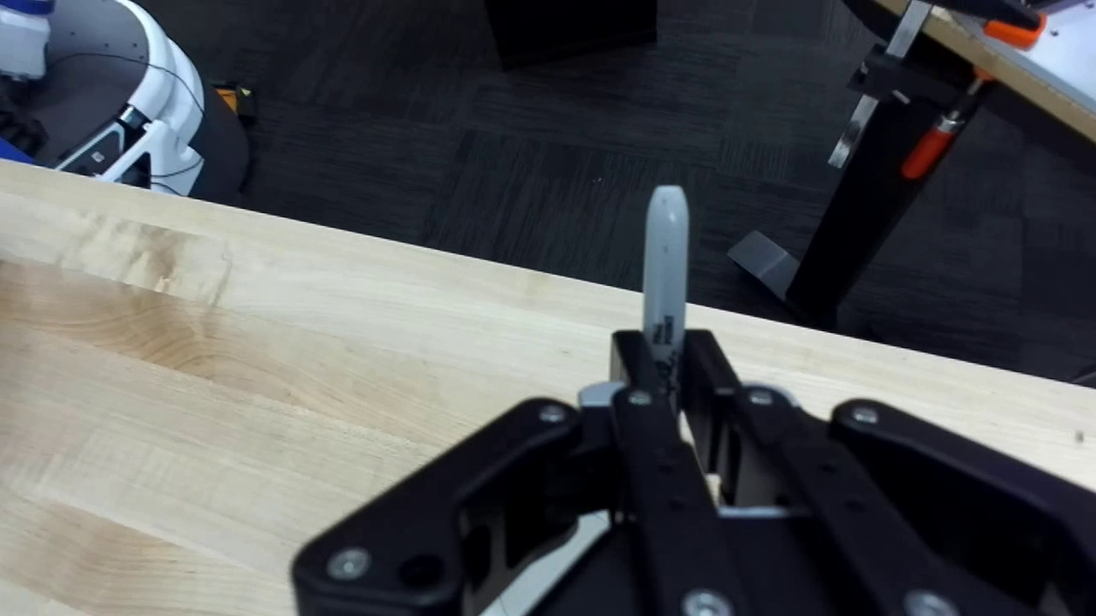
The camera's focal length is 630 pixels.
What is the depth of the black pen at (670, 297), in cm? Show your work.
Real span: about 1.0 cm
Endpoints: (644, 296), (685, 298)
Span in the image = sqrt((685 - 644)^2 + (298 - 296)^2) = 41 px
Distance = focal length * real span / span in the image = 630 * 1.0 / 41 = 15.4 cm
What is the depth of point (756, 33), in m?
1.49
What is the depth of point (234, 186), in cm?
145.2
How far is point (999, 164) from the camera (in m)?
1.29
